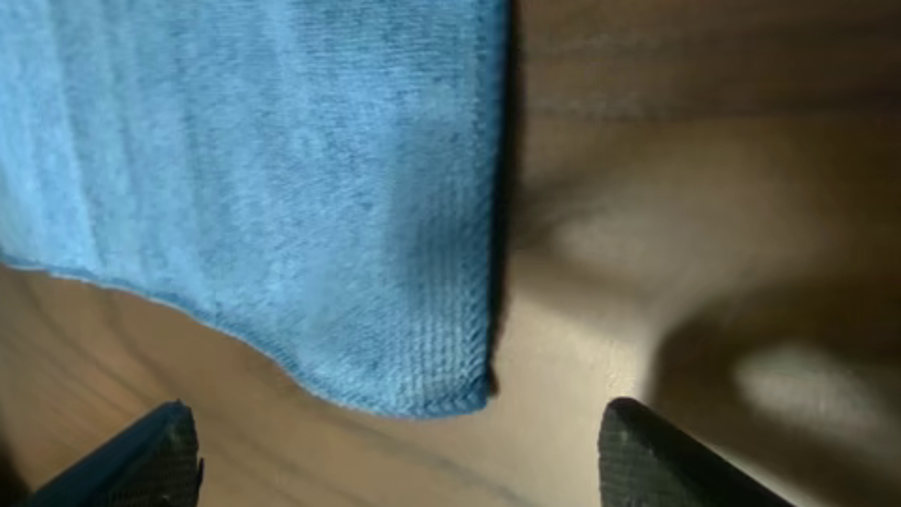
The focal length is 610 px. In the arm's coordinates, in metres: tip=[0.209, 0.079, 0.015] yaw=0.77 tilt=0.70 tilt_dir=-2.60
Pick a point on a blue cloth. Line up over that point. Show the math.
Blue cloth: pixel (222, 47)
Where the gripper would land: (481, 379)
Offset right in the image ≈ -0.076 m
Offset up in the image ≈ 0.060 m
Image right, in the arm's axes = (cos(yaw), sin(yaw)) = (cos(0.77), sin(0.77)) = (0.718, 0.696)
Image up, in the arm's axes = (-sin(yaw), cos(yaw)) = (-0.696, 0.718)
Move = offset right × image right + offset up × image up = -0.076 × (0.718, 0.696) + 0.060 × (-0.696, 0.718) = (-0.096, -0.010) m
Goal = tip + move = (0.209, 0.079) + (-0.096, -0.010) = (0.113, 0.069) m
Length of the move = √((-0.096)² + (-0.010)²) = 0.097 m
Lined up already (within 0.02 m)? 0.097 ≥ 0.02, so no
